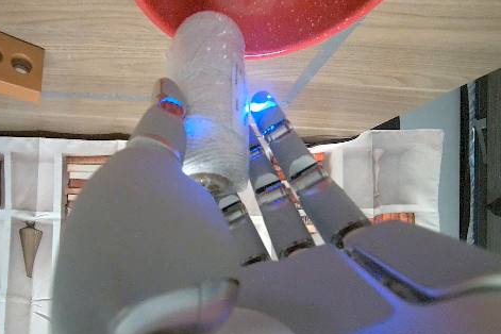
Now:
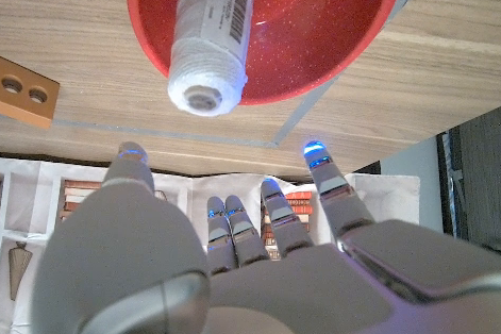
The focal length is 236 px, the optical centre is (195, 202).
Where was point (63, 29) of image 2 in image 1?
out of view
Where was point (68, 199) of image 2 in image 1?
[72, 176]
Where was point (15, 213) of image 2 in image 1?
[20, 193]
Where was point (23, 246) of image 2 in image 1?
[33, 225]
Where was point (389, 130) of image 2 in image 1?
[419, 78]
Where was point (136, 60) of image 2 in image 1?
[126, 12]
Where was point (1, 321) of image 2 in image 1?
[21, 297]
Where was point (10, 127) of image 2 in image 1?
[0, 103]
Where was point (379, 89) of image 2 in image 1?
[414, 28]
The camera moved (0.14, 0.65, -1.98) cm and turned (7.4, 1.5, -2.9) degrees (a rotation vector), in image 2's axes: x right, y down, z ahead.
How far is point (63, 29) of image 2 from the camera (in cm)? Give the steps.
Same point in image 1: out of view, so can't triangulate
Depth by eye ~ 24.2 cm
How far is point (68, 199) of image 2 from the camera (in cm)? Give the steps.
Same point in image 1: (72, 176)
Lens distortion: small
Corrected for the turn = (72, 176) rotated by (-7.4, -1.5, 2.9) degrees = (66, 200)
Disparity in x = 66 - 68 = -2 px, too small to triangulate
Depth by eye ~ 64.4 cm
